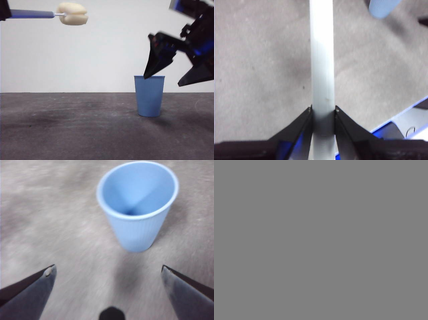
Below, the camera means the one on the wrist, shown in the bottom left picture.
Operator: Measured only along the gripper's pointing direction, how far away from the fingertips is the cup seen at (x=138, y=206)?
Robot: 106 mm.
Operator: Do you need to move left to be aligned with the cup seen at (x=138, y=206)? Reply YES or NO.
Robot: NO.
